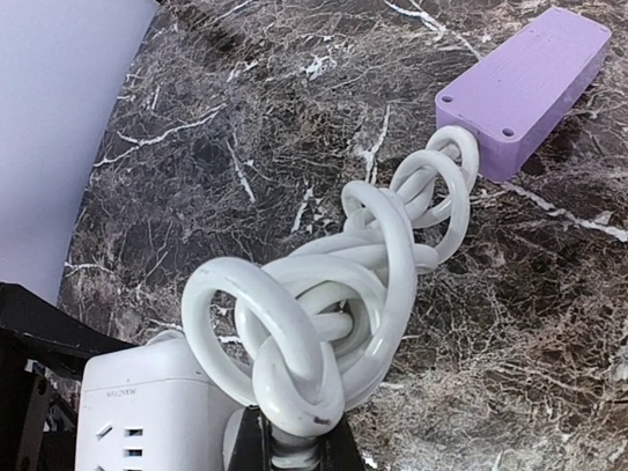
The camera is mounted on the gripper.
In this image, the depth of the surface at (112, 74) is roughly 597 mm.
The surface at (406, 340) sits 255 mm from the camera.
Along the camera's viewing axis, the surface at (308, 146) is 336 mm out.
